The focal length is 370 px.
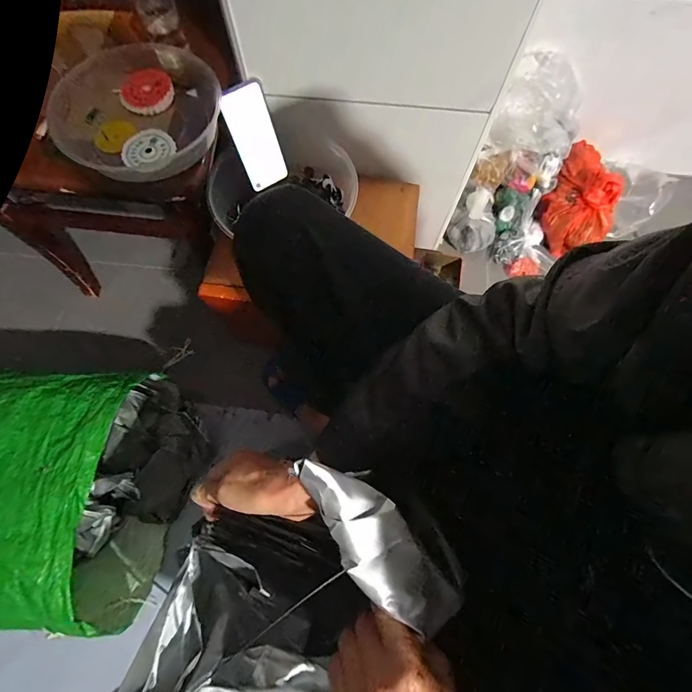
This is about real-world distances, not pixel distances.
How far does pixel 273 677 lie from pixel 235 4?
733 millimetres

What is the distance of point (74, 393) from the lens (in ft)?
2.06

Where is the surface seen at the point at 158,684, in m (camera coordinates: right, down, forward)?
(-0.185, 0.334, 0.368)

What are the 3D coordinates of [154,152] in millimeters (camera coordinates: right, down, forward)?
(-267, -270, 519)

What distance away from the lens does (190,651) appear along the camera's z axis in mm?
387

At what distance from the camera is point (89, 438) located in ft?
1.91

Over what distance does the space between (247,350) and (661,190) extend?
1.07m

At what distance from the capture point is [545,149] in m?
0.81

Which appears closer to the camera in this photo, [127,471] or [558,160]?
[127,471]

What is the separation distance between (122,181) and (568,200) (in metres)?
0.92

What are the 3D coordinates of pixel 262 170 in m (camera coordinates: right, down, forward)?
(-0.146, -0.305, 0.649)

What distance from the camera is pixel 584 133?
105.9cm

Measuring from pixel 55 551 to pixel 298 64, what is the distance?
30.70 inches

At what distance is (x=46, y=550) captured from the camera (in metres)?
0.53

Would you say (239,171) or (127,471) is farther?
(127,471)

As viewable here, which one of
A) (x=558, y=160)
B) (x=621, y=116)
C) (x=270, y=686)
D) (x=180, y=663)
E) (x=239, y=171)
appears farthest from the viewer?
(x=621, y=116)

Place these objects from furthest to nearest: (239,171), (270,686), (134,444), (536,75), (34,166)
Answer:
(536,75) > (134,444) > (239,171) > (34,166) > (270,686)

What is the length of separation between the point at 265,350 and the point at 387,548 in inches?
26.60

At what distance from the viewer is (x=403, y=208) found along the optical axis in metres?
0.71

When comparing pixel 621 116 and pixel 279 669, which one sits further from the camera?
pixel 621 116

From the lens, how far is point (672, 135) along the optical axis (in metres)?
1.00

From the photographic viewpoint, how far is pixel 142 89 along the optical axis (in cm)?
54.1

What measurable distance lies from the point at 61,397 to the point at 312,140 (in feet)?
1.98
